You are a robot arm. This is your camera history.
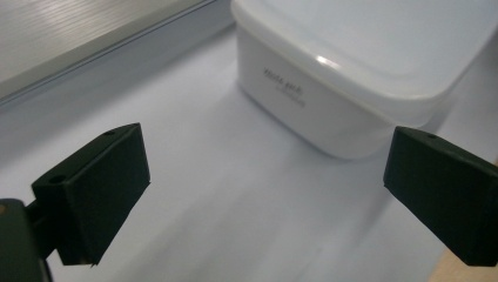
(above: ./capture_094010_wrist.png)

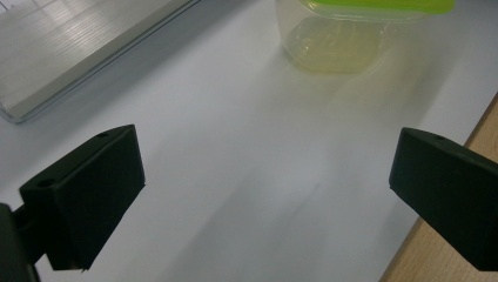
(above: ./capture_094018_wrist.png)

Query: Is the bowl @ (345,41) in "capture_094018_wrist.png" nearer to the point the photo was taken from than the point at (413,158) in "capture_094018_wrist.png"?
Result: Nope
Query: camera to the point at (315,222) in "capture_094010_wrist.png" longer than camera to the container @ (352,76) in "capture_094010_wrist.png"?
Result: Yep
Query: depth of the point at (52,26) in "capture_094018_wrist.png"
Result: 22.9 cm
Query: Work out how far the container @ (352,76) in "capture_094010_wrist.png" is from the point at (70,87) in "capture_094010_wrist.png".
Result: 17.6 cm
